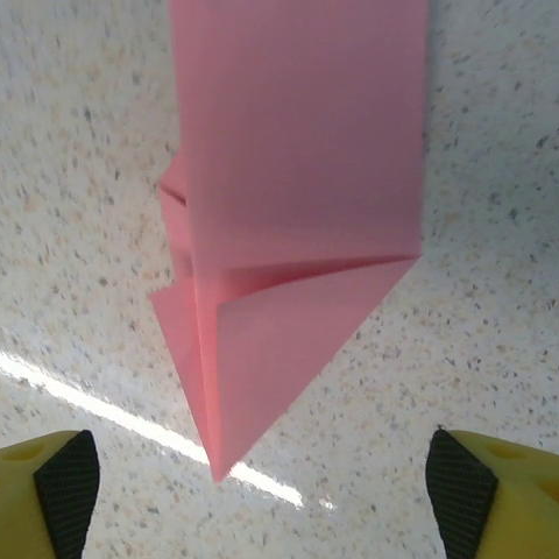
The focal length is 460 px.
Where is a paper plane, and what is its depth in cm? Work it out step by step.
Location: (289, 175)
Edge pixels: (168, 235), (420, 243)
Size in the image = √((420 - 168)² + (243 - 235)²) = 252 px
True size ≈ 11.1 cm
Depth = focal length × true size / size in the image = 460 × 11.1 / 252 = 20.3 cm
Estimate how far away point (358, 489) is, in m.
0.208
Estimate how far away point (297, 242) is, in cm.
19.6
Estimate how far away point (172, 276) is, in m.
0.205
